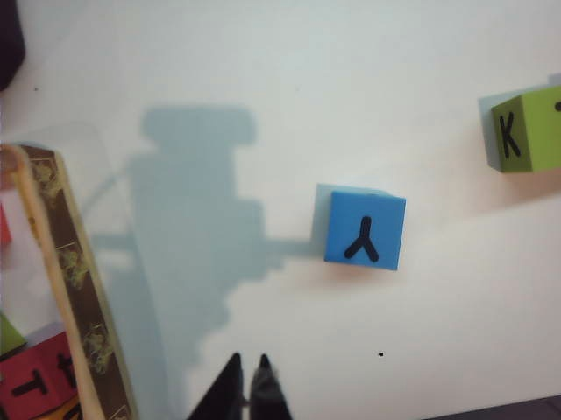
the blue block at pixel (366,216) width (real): 4.9 centimeters.
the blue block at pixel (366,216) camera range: 27.0 centimeters.
